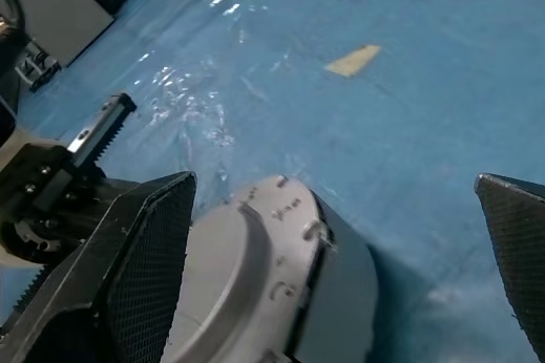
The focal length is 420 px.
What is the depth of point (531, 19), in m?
0.177
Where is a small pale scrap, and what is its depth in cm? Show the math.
Location: (351, 63)
Edges: (334, 73), (380, 49)
Size in the image = sqrt((380 - 334)^2 + (73 - 49)^2) = 52 px
Actual size: about 2.9 cm
Distance = focal length * actual size / size in the image = 420 * 2.9 / 52 = 23.4 cm
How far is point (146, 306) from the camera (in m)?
0.070
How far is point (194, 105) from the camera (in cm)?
31.1
